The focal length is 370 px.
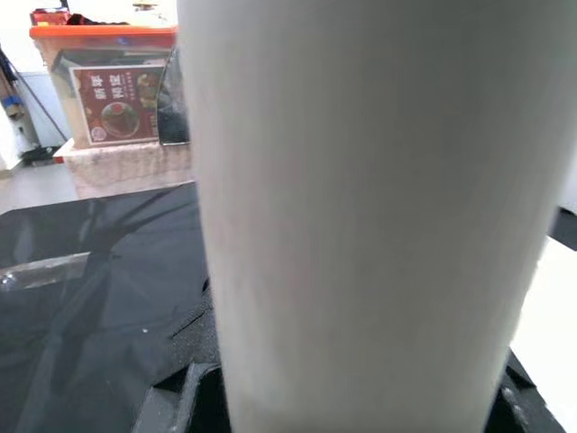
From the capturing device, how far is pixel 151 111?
2.805 feet

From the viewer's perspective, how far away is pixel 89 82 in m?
0.797

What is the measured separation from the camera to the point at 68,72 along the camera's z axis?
78.6 cm

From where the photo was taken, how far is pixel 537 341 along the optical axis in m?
0.283

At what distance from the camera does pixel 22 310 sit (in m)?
0.346

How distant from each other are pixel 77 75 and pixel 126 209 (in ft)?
1.478

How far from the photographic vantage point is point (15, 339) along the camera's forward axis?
315 millimetres

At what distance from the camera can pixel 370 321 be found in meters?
0.052

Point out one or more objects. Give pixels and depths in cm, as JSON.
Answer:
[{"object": "leg", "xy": [361, 207], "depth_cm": 4.6}]

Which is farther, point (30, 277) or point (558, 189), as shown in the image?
point (30, 277)

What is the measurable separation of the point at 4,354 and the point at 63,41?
0.713 meters

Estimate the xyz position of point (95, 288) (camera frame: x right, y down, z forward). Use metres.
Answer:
(-0.200, 0.077, 0.371)

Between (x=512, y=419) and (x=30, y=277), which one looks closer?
(x=512, y=419)

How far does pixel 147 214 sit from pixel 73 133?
494mm

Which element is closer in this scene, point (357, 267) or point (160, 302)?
point (357, 267)

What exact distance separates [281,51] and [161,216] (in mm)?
498

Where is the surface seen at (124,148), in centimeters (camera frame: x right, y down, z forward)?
(-38.6, -15.2, 84.4)

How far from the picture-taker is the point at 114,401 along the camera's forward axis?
0.846 ft
